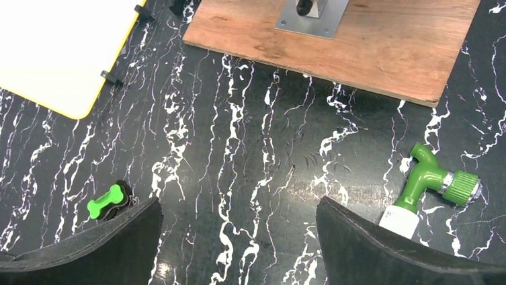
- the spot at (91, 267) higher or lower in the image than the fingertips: Lower
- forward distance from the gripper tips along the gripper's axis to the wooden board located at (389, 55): 0.301m
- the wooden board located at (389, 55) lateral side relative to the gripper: Right
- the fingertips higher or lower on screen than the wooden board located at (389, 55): Lower
